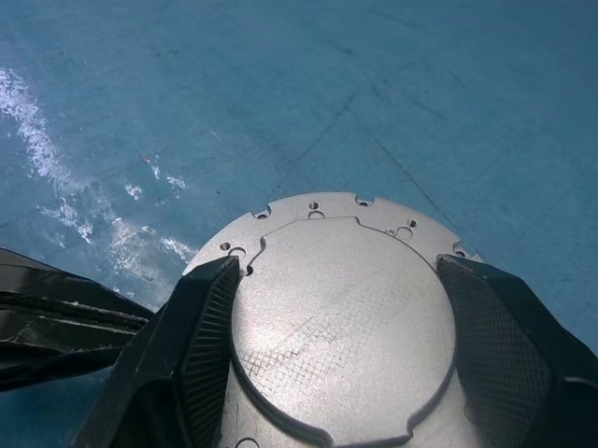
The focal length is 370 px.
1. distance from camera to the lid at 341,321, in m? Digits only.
0.09
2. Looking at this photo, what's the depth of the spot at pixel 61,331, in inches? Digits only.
3
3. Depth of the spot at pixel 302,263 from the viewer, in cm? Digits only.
10
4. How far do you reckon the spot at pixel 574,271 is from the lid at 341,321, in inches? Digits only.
6
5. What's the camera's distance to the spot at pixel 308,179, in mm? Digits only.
182
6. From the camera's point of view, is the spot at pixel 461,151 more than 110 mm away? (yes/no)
yes
